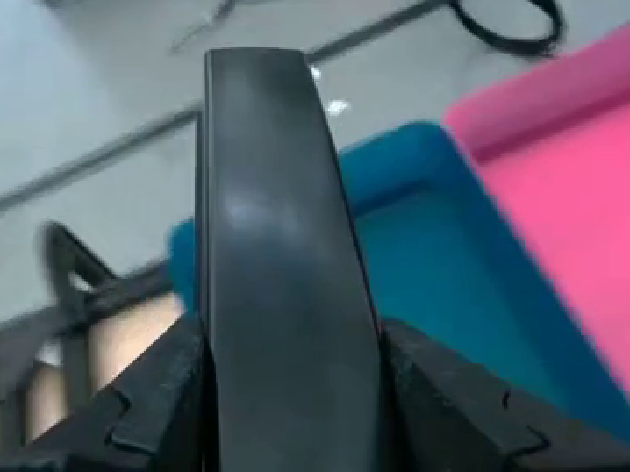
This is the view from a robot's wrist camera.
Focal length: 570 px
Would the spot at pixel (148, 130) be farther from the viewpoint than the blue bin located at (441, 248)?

yep

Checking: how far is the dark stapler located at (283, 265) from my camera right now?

4 inches

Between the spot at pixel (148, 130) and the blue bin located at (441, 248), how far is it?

61 inches

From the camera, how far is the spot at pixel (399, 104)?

61 inches

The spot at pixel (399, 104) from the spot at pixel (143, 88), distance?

35 inches

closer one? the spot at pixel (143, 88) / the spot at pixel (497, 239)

the spot at pixel (497, 239)

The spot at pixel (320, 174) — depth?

5 inches

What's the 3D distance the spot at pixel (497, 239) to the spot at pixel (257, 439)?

11 inches

